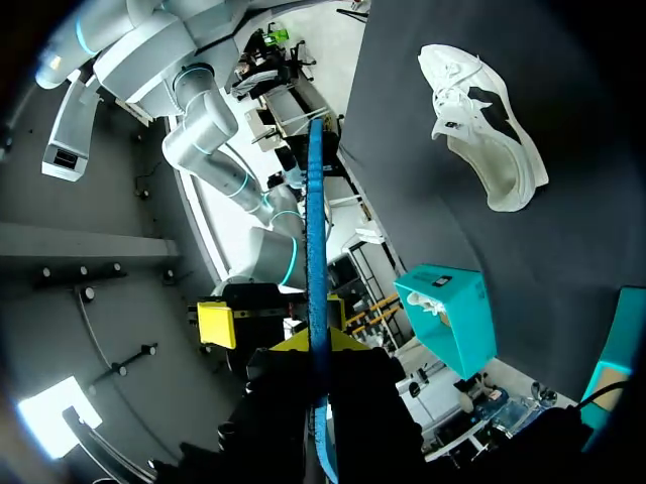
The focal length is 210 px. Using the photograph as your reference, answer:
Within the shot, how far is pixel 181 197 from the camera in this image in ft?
9.421

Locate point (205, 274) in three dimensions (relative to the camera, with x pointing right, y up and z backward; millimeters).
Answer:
(-1768, -422, -2899)

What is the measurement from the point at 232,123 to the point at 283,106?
12.698 ft

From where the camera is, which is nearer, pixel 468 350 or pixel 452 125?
pixel 452 125

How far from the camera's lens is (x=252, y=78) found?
6.097 feet

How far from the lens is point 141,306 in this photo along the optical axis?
1.858 meters

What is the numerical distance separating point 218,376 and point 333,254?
2.633 metres

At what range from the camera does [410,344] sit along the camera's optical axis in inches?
98.57

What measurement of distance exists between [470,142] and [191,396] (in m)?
3.083

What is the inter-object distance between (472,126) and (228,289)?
0.340 m

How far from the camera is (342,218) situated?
3258 millimetres

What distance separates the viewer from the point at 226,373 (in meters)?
2.699

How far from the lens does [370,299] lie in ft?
9.230

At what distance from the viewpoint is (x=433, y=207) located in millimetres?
529

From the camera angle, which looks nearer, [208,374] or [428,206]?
[428,206]

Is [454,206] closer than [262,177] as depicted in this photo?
Yes

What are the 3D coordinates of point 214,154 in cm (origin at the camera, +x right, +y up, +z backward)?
(-25.4, 22.1, -42.9)

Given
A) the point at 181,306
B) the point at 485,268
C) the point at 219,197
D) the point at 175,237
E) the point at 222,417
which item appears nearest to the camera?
the point at 485,268

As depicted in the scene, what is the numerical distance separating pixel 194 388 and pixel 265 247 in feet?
9.252

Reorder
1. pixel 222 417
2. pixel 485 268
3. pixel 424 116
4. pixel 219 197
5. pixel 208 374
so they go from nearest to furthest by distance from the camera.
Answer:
pixel 424 116 < pixel 485 268 < pixel 222 417 < pixel 208 374 < pixel 219 197

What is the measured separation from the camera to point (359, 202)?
3255mm

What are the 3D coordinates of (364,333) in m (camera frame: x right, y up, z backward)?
(0.620, -1.226, -2.822)

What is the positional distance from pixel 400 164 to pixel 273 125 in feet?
10.331
